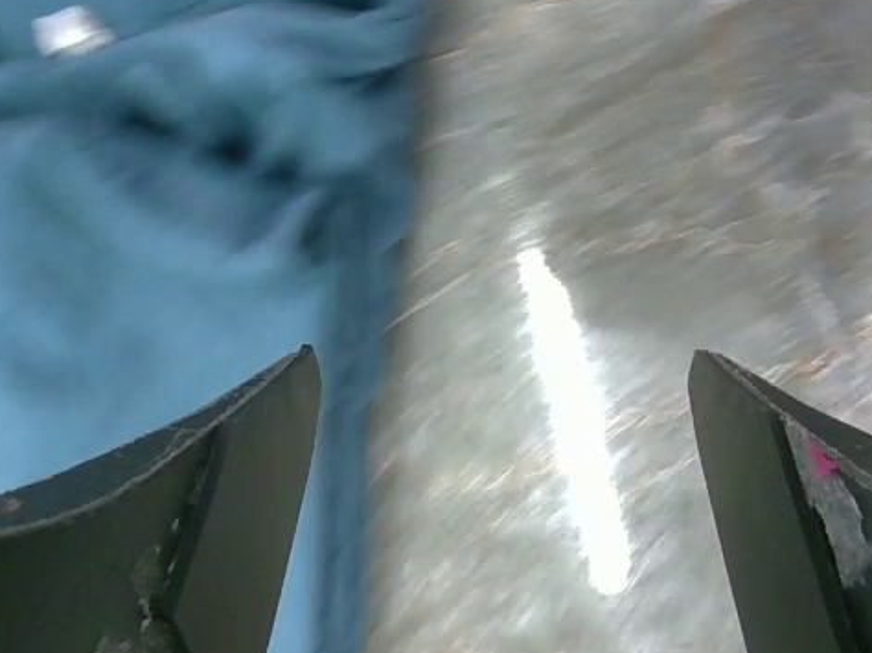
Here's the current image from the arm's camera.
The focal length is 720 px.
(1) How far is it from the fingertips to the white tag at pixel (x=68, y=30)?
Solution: Around 22 cm.
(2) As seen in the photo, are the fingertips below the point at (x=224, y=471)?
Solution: No.
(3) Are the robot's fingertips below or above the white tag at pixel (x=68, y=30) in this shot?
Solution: Below.
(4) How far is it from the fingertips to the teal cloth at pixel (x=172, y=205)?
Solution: Around 12 cm.
